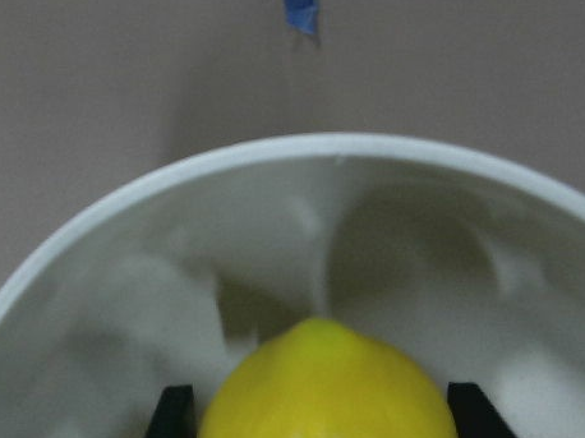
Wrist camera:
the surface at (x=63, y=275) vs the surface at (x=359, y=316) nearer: The surface at (x=63, y=275)
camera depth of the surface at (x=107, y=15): 157 millimeters
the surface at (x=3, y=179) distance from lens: 171 millimeters
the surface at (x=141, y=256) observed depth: 137 millimeters
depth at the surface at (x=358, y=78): 158 millimeters
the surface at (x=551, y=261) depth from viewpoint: 149 millimeters
